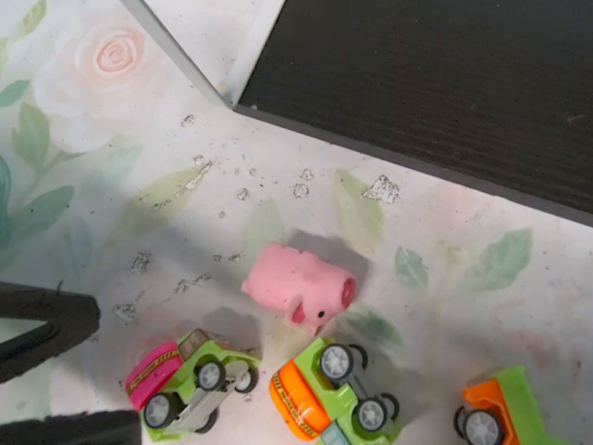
the pink pig at x=298, y=286 len: 1.6 inches.
breadth of the pink pig at x=298, y=286: 1.0 inches.
